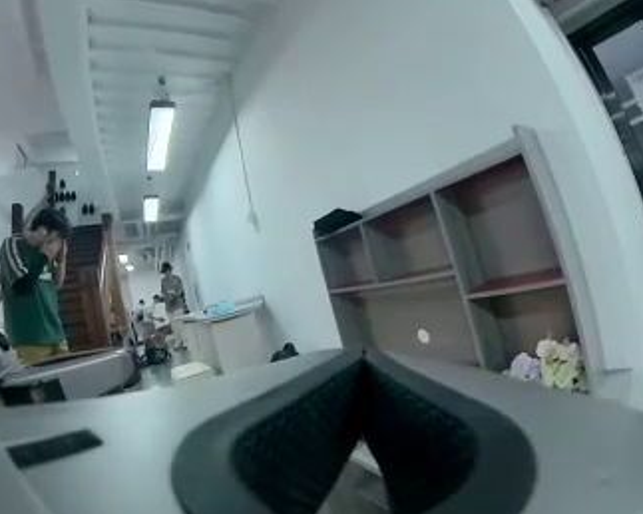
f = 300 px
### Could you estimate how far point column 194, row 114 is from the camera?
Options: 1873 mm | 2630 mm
2630 mm

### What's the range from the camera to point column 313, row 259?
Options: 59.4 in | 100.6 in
59.4 in

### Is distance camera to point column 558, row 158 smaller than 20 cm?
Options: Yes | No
No

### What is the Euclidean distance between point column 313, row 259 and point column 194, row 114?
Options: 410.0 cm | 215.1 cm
215.1 cm

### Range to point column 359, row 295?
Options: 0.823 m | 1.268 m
1.268 m

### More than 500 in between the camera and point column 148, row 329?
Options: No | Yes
No

